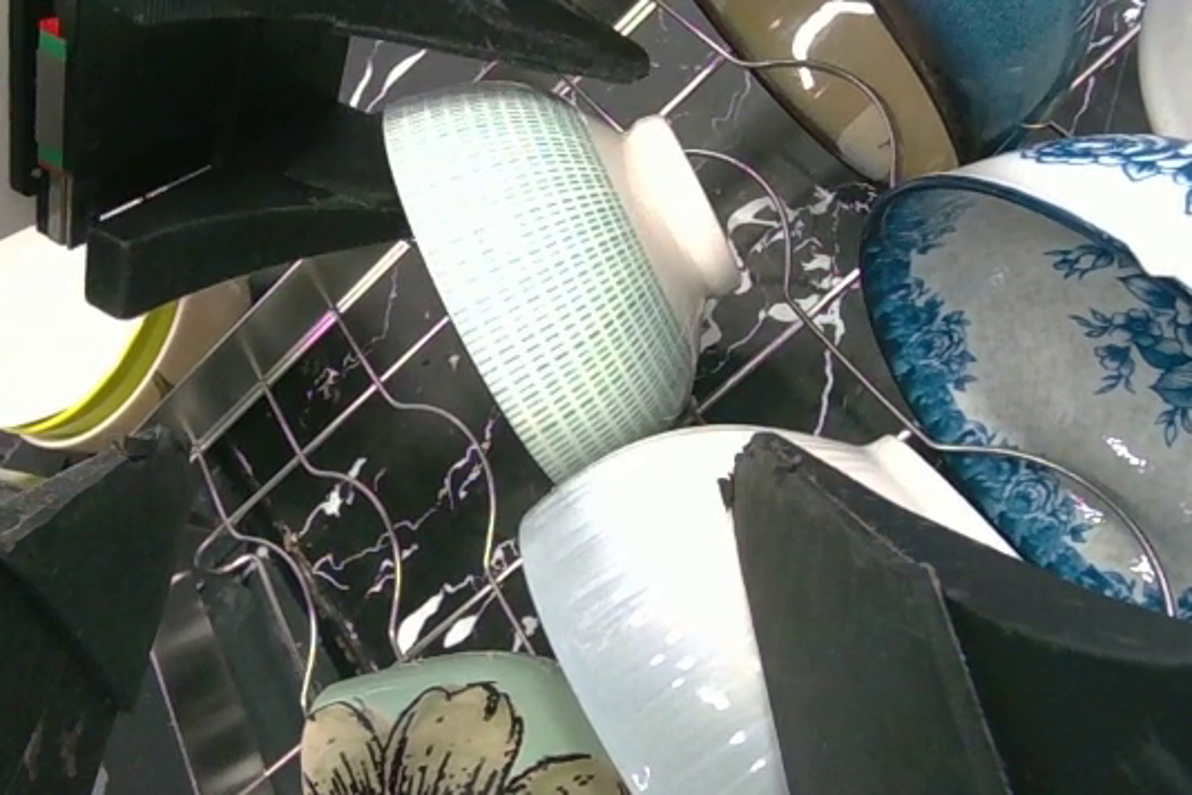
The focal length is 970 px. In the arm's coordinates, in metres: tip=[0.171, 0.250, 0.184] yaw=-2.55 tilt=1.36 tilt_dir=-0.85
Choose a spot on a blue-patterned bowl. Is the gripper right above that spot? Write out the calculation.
Blue-patterned bowl: pixel (1137, 369)
Where the gripper would land: (552, 508)
Offset right in the picture: about 0.100 m
Offset up in the picture: about 0.035 m
Picture right, in the arm's axes = (cos(yaw), sin(yaw)) = (cos(-2.55), sin(-2.55)) = (-0.830, -0.558)
Picture up, in the arm's axes = (-sin(yaw), cos(yaw)) = (0.558, -0.830)
Move = offset right * picture right + offset up * picture up = 0.100 * (-0.830, -0.558) + 0.035 * (0.558, -0.830) = (-0.063, -0.085) m
New position = tip + move = (0.171, 0.250) + (-0.063, -0.085) = (0.108, 0.165) m
Length of the move = sqrt((-0.063)^2 + (-0.085)^2) = 0.106 m
Lined up (within 0.02 m)? 0.106 >= 0.02, so no
